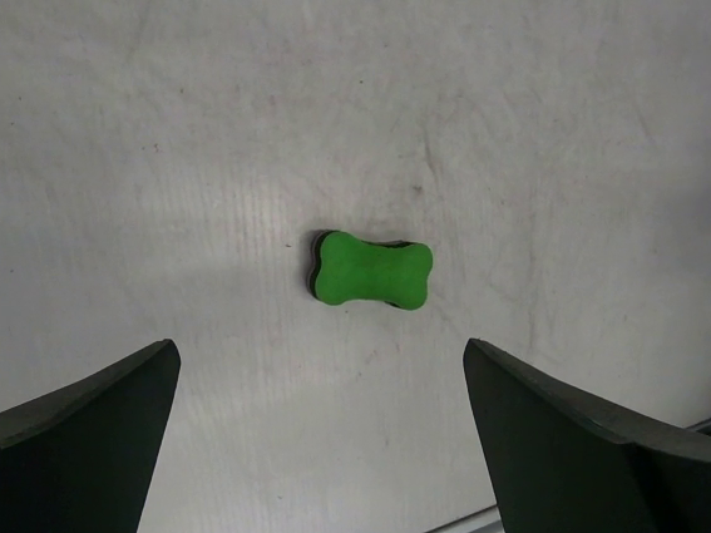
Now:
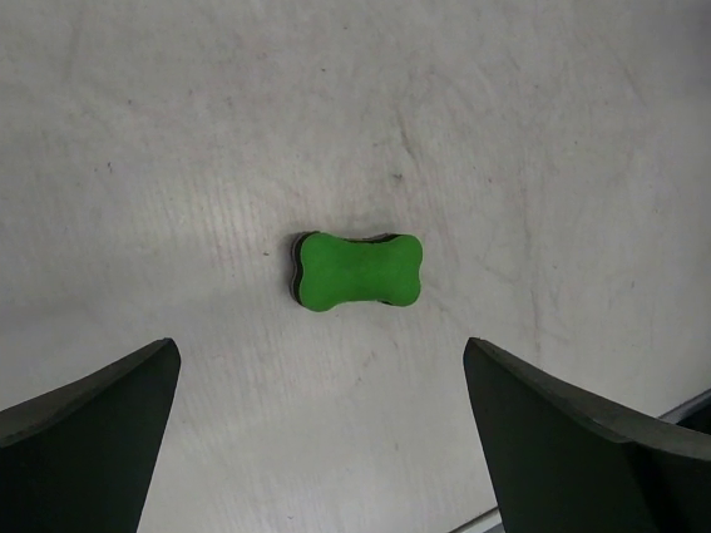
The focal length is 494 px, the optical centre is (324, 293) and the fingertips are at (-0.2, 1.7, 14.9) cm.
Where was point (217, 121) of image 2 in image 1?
[259, 116]
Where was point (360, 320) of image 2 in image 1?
[367, 319]
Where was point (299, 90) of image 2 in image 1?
[336, 98]
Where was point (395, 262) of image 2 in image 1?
[407, 267]
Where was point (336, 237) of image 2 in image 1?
[355, 238]
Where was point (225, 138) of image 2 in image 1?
[264, 134]
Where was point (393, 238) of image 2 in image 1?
[407, 245]
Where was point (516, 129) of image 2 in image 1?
[531, 158]
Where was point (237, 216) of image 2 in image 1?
[266, 207]
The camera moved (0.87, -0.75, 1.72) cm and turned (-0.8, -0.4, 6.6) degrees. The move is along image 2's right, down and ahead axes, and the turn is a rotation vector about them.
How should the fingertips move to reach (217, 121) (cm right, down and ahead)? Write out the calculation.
In image 1: (259, 116)
Lens distortion: small
Without the rotation = (259, 116) rotated by (0.8, 0.4, -6.6) degrees = (242, 117)
Disparity in x = 242 − 217 = 25 px
Pixels from centre = 242 − 324 = -82 px
Depth = (focal length × move right − pixels from centre × move ahead) / disparity = (494 × 0.87 − (-82) × 1.72) / 25 = (429.78 − (-141.04)) / 25 = 570.82 / 25 = 22.8 cm
Right of the camera = (x − centre x) × depth / focal length = (217 − 324) × 22.8 / 494 = -4.9 cm
Down from the camera = (y − centre y) × depth / focal length = (121 − 293) × 22.8 / 494 = -7.9 cm
Offset = (right, down, depth) − fingertips = (-4.9, -7.9, 22.8) − (-0.2, 1.7, 14.9) = (-4.7, -9.6, 7.9) cm
Is that point where the fingertips would close? no
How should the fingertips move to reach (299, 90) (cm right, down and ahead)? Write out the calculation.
In image 1: (336, 98)
Lens distortion: small
Without the rotation = (336, 98) rotated by (0.8, 0.4, -6.6) degrees = (317, 90)
Disparity in x = 317 − 299 = 18 px
Pixels from centre = 317 − 324 = -7 px
Depth = (focal length × move right − pixels from centre × move ahead) / disparity = (494 × 0.87 − (-7) × 1.72) / 18 = (429.78 − (-12.04)) / 18 = 441.82 / 18 = 24.5 cm
Right of the camera = (x − centre x) × depth / focal length = (299 − 324) × 24.5 / 494 = -1.2 cm
Down from the camera = (y − centre y) × depth / focal length = (90 − 293) × 24.5 / 494 = -10.1 cm
Offset = (right, down, depth) − fingertips = (-1.2, -10.1, 24.5) − (-0.2, 1.7, 14.9) = (-1.0, -11.8, 9.6) cm
Is that point where the fingertips would close? no
